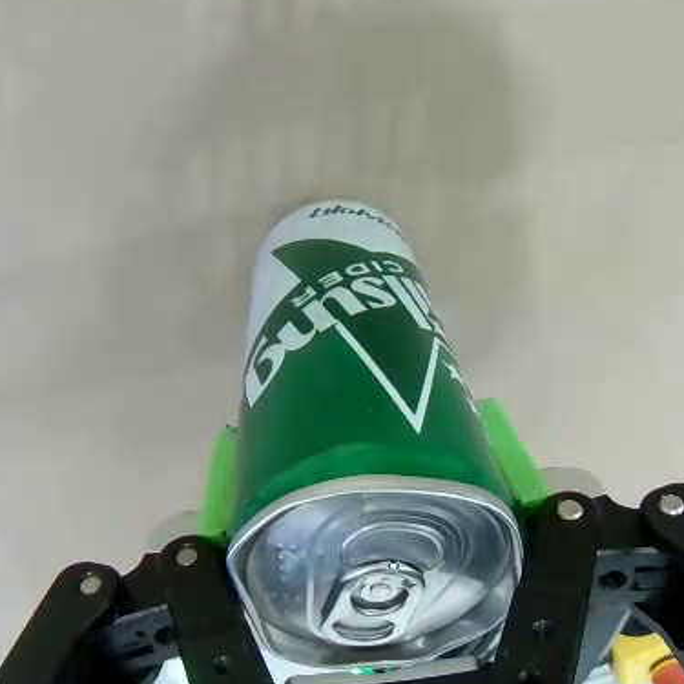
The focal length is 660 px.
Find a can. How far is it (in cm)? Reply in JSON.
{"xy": [373, 557], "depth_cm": 10.5}
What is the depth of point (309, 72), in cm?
19.9
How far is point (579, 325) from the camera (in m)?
0.245
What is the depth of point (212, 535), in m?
0.114
